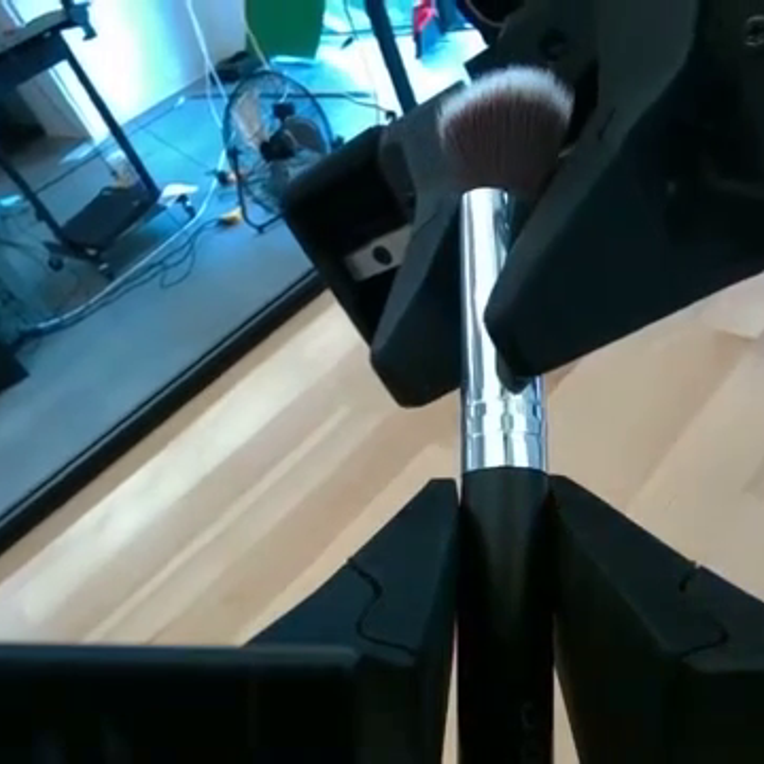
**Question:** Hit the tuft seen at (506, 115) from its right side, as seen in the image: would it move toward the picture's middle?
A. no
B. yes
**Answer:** B

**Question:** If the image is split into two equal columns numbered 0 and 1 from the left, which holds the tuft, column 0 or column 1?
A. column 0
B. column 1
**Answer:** B

